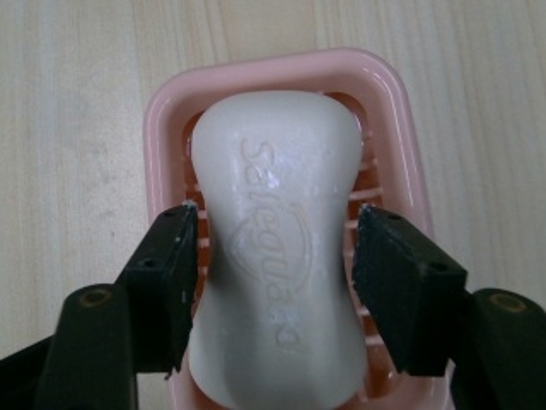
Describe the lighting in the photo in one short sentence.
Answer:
The lighting is rather dim, with a few soft highlights on the shiny surfaces.
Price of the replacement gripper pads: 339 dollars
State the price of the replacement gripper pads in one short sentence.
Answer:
The replacement gripper pads cost 339 dollars.
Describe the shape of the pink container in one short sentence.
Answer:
It is a rectangle with rounded corners.
How far is pixel (526, 137) to the pink soap dish at pixel (161, 110), in inches? Leave out the unit.
Answer:
5.3
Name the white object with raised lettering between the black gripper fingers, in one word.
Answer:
Soap
